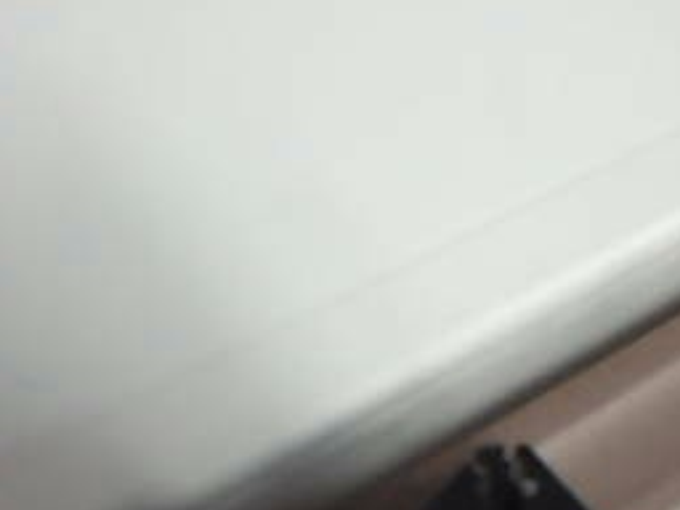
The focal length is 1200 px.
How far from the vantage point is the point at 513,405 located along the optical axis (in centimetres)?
15.6

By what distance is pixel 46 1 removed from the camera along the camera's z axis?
0.560 feet

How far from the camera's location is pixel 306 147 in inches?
6.13

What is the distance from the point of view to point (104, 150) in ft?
0.51

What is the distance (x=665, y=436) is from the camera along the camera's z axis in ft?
0.49

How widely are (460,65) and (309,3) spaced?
0.94 inches

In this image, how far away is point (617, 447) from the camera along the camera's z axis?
14.8cm

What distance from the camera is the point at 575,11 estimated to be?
173mm

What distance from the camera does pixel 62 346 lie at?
137 millimetres

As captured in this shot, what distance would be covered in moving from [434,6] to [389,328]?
56 millimetres

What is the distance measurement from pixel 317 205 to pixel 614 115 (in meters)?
0.04

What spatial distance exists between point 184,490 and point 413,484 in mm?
29

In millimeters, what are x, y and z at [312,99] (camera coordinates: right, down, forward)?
(-4, -21, 161)

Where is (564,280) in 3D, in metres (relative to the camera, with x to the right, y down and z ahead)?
(0.027, 0.003, 0.146)

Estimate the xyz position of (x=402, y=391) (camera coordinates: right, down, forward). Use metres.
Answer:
(0.007, 0.016, 0.137)

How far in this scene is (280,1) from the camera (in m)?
0.17

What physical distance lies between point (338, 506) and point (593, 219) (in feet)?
0.15

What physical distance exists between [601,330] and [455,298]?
2.6 cm
